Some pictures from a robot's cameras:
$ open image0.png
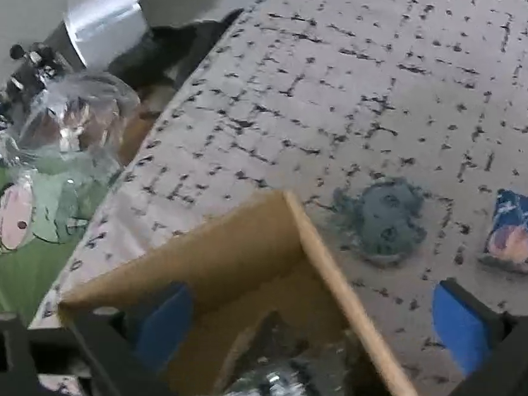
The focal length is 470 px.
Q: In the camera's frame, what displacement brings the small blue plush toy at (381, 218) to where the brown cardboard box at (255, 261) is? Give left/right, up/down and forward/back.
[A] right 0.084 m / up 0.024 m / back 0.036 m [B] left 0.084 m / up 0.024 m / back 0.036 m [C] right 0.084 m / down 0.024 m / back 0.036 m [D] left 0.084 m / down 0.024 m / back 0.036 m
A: [D] left 0.084 m / down 0.024 m / back 0.036 m
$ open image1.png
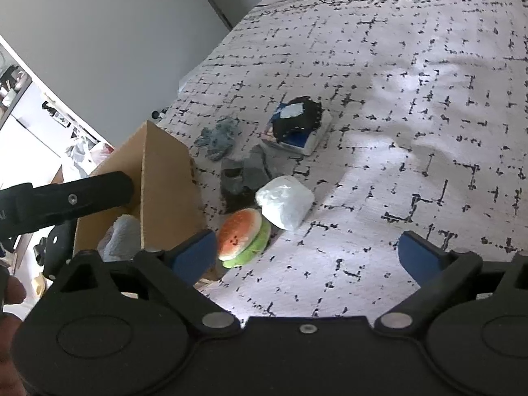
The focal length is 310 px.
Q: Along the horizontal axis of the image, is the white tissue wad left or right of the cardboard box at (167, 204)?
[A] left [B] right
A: [B] right
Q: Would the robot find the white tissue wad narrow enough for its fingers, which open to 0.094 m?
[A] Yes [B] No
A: [A] Yes
